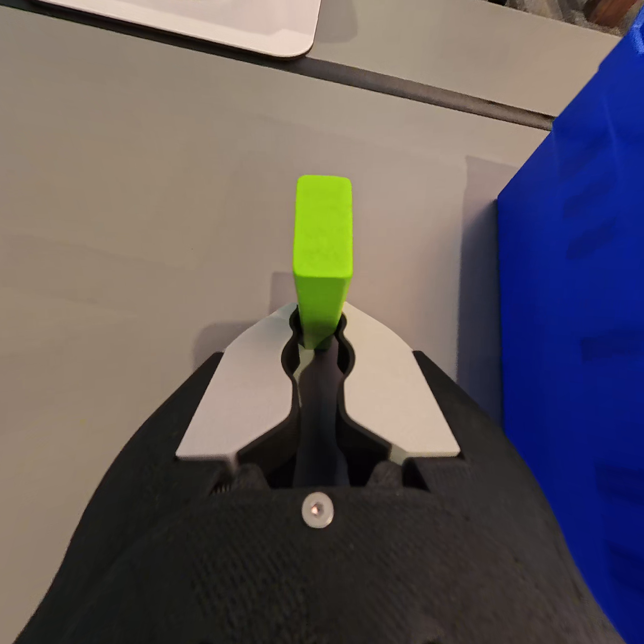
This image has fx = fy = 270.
Work out which of the spot at pixel (497,145) and the spot at pixel (243,281) is closer to the camera. spot at pixel (243,281)
Work out which of the spot at pixel (470,174) and the spot at pixel (408,301) is closer to the camera. spot at pixel (408,301)
Work out which of the spot at pixel (190,103) and the spot at pixel (642,631) is closer to the camera. spot at pixel (642,631)
Roughly how far is the spot at pixel (470,174) from the spot at pixel (497,145) in the actual scene in cm? 4.6
Say the depth of the spot at pixel (27,321). Measure in cm. 13.4
How far is it from the spot at pixel (408,301) over to the spot at pixel (27,321) in cm? 20.2
